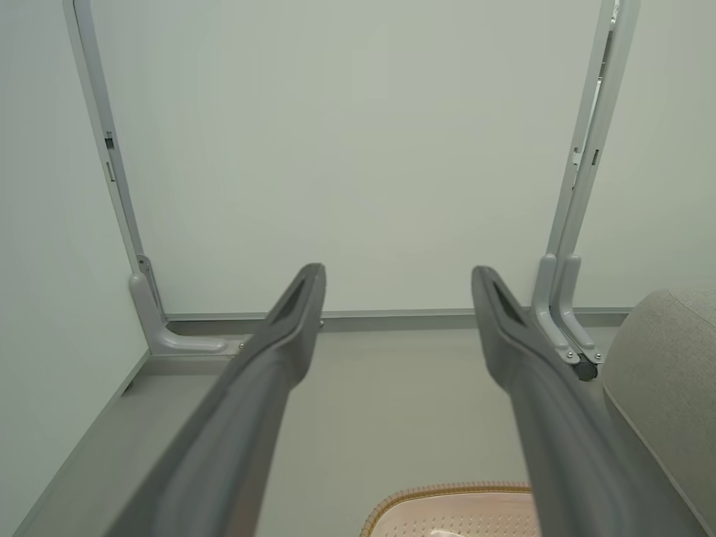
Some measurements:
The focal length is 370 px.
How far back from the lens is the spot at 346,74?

69.0 cm

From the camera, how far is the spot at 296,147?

74.8 cm

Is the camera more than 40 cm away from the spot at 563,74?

yes

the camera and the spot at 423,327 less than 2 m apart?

yes

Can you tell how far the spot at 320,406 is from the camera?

76.5 cm

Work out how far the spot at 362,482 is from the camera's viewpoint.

62.2 cm

